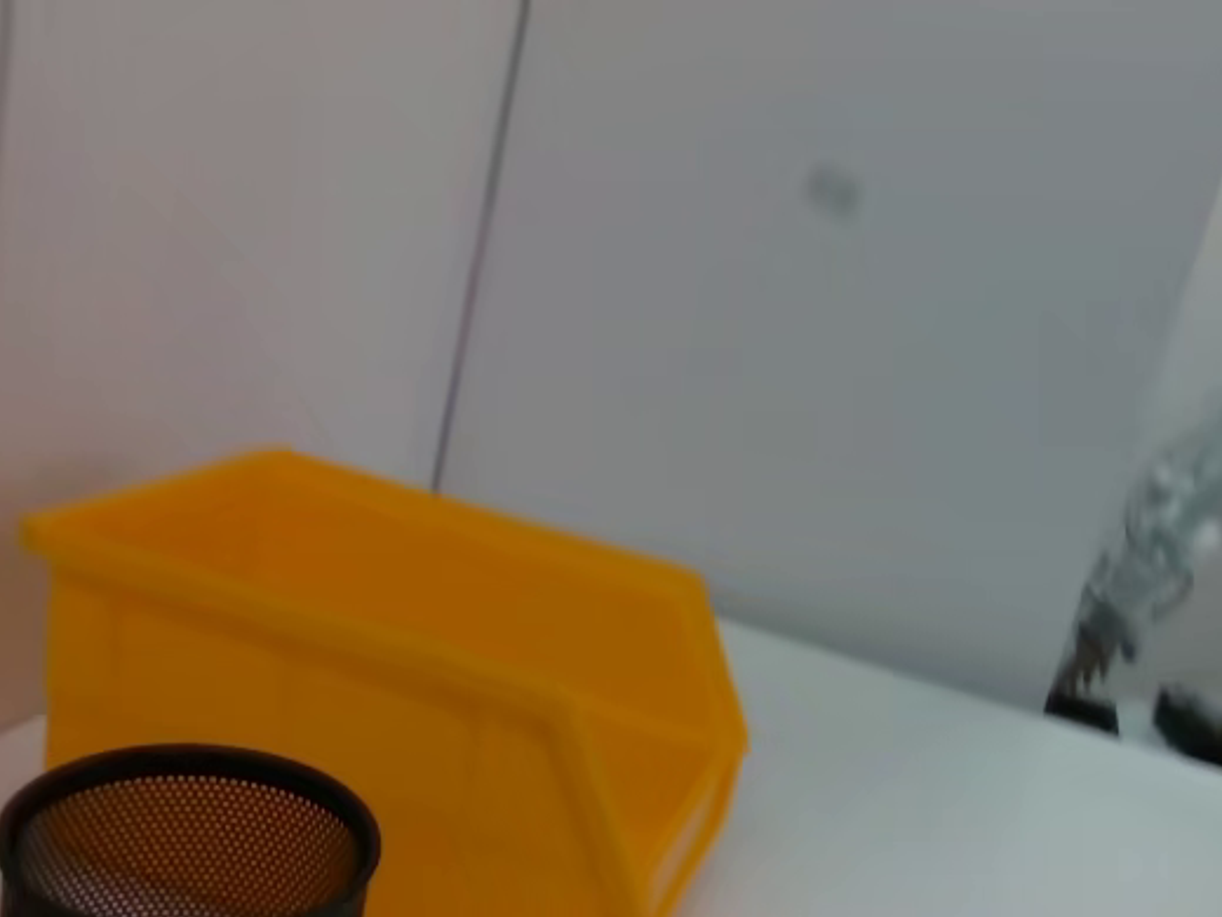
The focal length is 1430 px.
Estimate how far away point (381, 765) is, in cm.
43.1
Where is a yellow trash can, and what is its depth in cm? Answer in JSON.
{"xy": [393, 708], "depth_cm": 42.2}
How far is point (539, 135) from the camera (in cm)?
81.4
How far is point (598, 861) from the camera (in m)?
0.418
